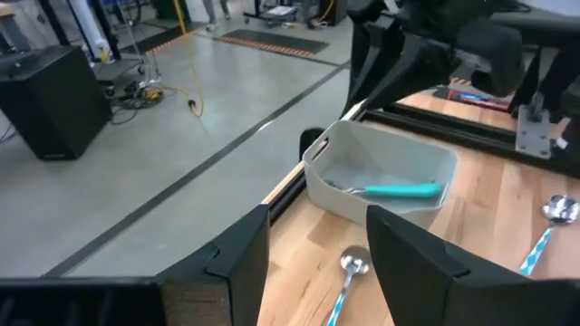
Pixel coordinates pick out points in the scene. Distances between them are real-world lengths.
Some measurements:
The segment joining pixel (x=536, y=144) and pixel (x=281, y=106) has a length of 201.5 cm.
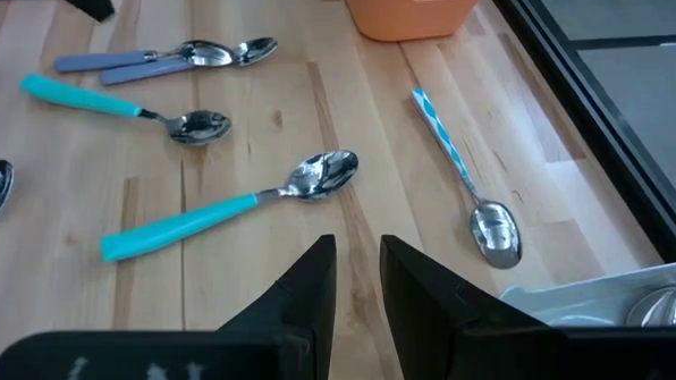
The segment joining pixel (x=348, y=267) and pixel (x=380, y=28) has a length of 24.7 cm.
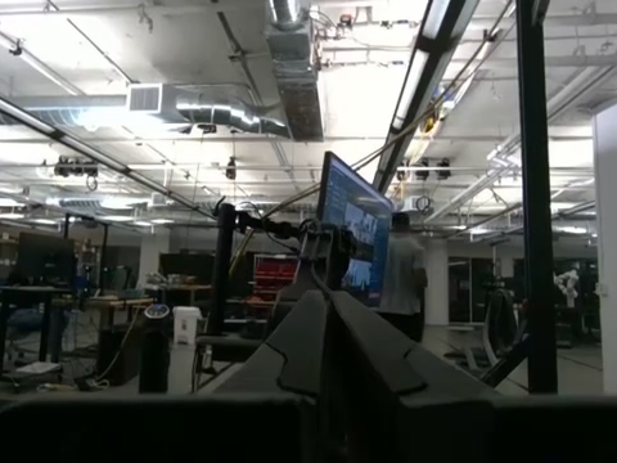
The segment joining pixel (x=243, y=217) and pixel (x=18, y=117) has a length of 349.6 cm.
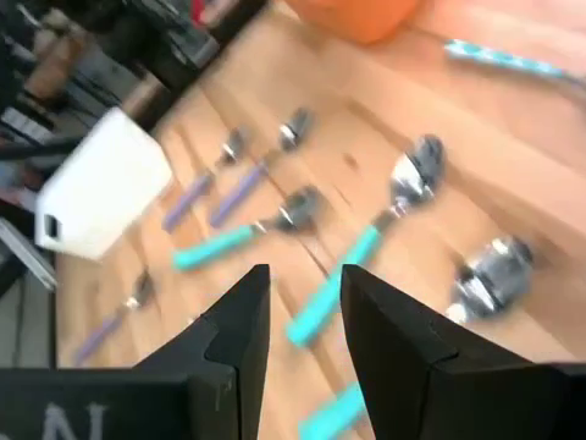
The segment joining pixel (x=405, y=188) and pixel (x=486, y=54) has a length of 13.1 cm.
